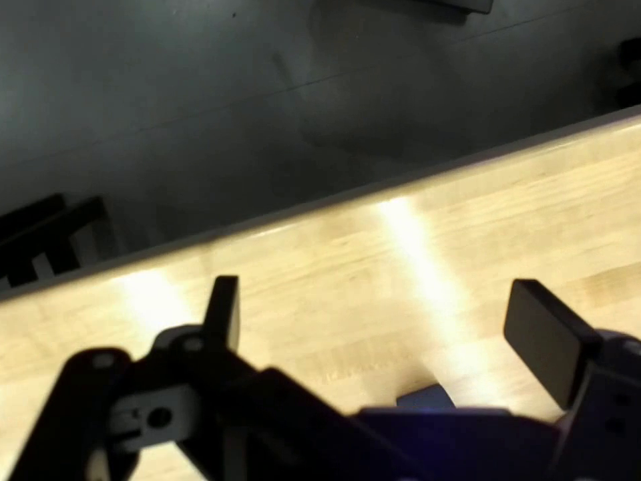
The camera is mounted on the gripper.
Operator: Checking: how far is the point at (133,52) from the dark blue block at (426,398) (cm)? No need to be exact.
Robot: 116 centimetres
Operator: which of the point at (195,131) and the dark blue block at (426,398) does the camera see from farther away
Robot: The point at (195,131)
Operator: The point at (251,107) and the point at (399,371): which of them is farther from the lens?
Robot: The point at (251,107)
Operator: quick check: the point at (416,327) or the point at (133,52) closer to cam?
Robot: The point at (416,327)
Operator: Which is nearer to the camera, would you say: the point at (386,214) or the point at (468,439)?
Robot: The point at (468,439)
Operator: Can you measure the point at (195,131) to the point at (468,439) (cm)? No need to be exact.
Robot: 128 centimetres
